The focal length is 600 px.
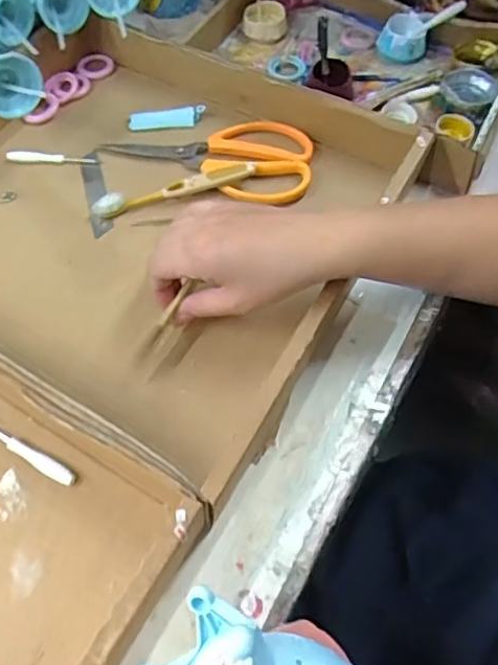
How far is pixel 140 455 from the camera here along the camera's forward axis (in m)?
0.344

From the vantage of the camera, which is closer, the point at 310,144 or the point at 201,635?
the point at 201,635

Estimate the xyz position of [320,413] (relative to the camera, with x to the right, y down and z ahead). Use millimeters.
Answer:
(48, 54, 419)

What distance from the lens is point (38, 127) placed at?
537mm

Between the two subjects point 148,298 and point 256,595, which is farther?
point 148,298

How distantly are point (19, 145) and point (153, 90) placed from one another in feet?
0.470

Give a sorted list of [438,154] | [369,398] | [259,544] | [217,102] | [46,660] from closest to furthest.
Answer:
[46,660]
[259,544]
[369,398]
[438,154]
[217,102]

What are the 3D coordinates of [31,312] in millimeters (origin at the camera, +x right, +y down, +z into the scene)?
(-167, -16, 448)

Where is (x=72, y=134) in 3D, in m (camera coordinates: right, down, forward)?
(-0.166, -0.187, 0.537)

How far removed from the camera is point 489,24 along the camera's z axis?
57.7cm

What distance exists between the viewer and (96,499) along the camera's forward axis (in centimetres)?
38.0

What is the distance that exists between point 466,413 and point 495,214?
879 mm

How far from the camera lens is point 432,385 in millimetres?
1217

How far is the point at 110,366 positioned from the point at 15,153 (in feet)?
0.757

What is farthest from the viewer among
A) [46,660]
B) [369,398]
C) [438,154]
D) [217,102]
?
[217,102]

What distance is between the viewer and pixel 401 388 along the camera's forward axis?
0.436 m

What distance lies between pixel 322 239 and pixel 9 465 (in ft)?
0.814

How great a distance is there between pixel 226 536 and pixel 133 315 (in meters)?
0.166

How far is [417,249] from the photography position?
381 millimetres

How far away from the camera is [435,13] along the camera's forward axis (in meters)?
0.589

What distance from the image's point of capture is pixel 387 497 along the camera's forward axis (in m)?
0.496

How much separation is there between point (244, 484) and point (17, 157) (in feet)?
1.134

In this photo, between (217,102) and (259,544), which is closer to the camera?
(259,544)
